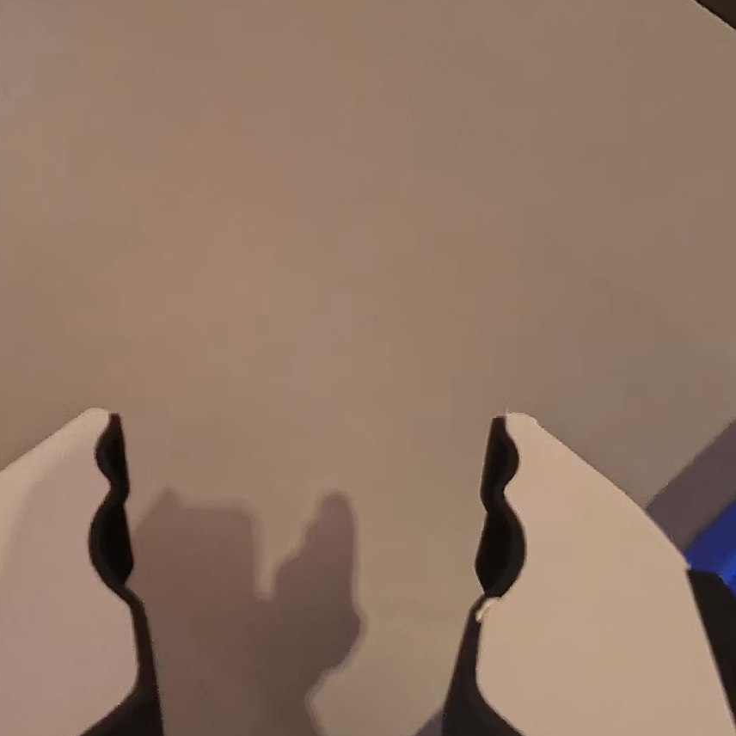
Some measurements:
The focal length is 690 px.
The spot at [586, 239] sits 402 mm from the camera.
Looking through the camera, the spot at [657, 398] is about 375 mm away.
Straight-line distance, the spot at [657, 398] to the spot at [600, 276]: 72 mm.
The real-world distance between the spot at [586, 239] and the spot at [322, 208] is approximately 146 mm.
